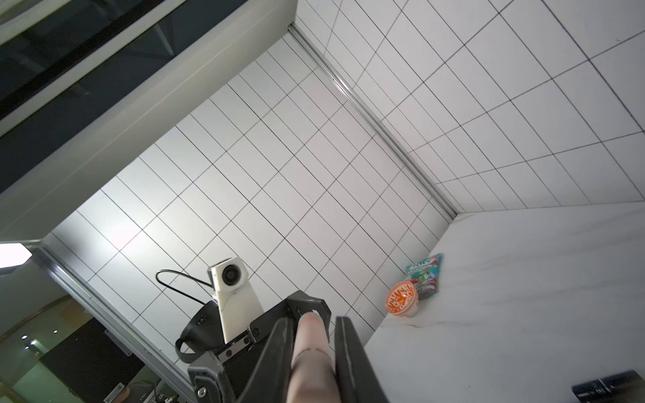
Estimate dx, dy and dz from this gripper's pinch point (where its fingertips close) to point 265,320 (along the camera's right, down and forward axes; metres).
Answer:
(-0.050, 0.063, 0.137)

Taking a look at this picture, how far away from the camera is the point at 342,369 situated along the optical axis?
71mm

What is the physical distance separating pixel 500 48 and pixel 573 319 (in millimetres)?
505

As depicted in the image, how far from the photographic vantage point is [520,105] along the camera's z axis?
0.52 meters

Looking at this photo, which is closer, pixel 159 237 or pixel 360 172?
pixel 159 237

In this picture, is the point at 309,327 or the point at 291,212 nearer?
the point at 309,327

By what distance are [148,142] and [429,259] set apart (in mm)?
1010

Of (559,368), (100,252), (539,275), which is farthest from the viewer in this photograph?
(100,252)

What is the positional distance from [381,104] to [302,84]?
30.8cm

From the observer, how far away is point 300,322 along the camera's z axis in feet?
0.36

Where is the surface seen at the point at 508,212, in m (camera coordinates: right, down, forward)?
(0.604, 0.031, 0.693)

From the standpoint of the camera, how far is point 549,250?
0.52 m

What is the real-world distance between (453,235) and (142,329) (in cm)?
105.9

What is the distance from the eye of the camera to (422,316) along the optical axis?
2.183 ft

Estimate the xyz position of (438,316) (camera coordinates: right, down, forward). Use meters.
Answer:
(0.347, 0.296, 0.620)

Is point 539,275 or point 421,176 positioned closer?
point 539,275

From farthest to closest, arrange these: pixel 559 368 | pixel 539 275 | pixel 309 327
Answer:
pixel 539 275 → pixel 559 368 → pixel 309 327

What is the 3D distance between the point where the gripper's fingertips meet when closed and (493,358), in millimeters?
567

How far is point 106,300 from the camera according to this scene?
66.9cm

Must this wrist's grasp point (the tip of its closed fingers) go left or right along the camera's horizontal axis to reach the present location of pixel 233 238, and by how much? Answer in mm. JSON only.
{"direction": "left", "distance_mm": 269}

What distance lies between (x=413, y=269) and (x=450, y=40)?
25.82 inches

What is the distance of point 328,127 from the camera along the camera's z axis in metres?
0.87

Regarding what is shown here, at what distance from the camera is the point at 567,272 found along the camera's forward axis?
460mm

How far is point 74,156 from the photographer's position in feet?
1.84

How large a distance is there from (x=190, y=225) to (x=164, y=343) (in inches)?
13.34

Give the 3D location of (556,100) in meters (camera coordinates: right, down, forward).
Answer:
(0.503, -0.194, 0.465)

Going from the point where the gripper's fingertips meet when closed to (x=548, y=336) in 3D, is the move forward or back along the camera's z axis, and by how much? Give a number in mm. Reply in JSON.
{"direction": "forward", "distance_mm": 316}
